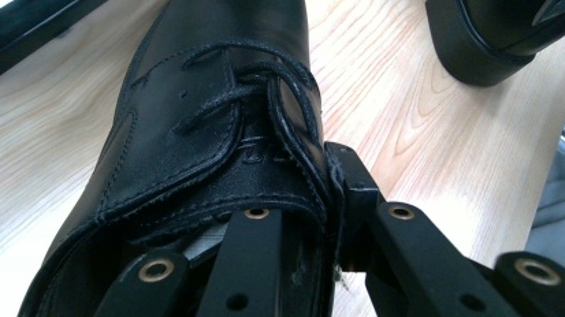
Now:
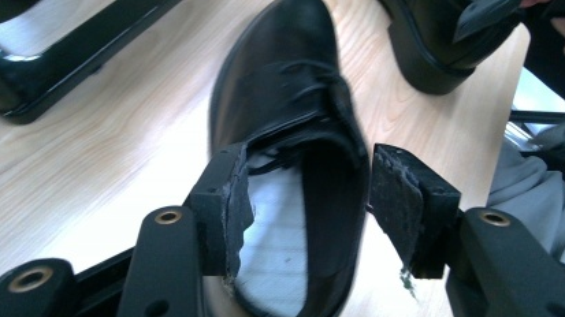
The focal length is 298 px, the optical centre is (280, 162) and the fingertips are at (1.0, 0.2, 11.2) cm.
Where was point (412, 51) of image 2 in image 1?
[456, 30]
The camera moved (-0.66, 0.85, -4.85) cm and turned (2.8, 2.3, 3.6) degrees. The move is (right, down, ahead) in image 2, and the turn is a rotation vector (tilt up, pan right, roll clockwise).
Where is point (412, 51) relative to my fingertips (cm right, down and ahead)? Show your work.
In image 1: (456, 30)
Lens distortion: small
With the camera's turn undone = (456, 30) rotated by (-2.8, -2.3, -3.6) degrees = (429, 40)
Disparity in x = 429 - 412 = 17 px
Pixels from centre = 429 - 280 = 149 px
Depth = (focal length * move right - pixels from centre * move ahead) / disparity = (298 * (-0.66) - 149 * (-4.85)) / 17 = (-196.68 - (-722.65)) / 17 = 525.97 / 17 = 30.9 cm
Right of the camera ~ 13.8 cm
Down from the camera ~ -11.7 cm
Offset = (right, down, depth) - fingertips = (13.8, -11.7, 30.9) - (1.0, 0.2, 11.2) = (12.8, -11.9, 19.7) cm
Is that point where the fingertips would close? no
